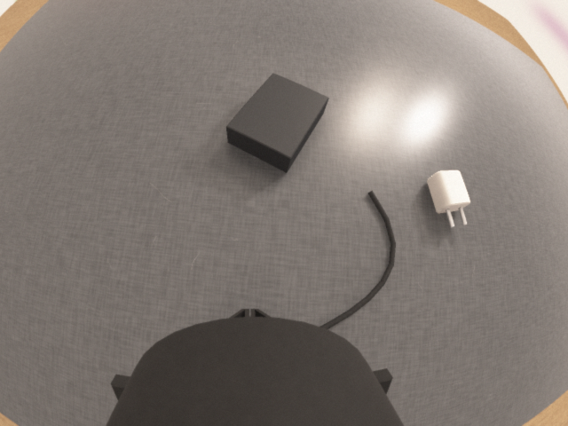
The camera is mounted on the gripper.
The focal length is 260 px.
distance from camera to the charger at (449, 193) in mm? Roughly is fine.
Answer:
Approx. 207mm
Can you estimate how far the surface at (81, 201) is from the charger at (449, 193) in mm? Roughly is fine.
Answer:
Approx. 330mm
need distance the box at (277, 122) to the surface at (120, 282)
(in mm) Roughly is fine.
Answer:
Approx. 179mm
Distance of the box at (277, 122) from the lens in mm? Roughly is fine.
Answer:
Approx. 205mm
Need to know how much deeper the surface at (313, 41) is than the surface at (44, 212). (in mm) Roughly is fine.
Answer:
Approx. 114mm
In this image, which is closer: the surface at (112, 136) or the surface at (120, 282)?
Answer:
The surface at (120, 282)
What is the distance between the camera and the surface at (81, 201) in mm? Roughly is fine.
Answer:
Approx. 185mm
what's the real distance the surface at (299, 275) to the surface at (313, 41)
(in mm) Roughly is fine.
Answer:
Approx. 285mm
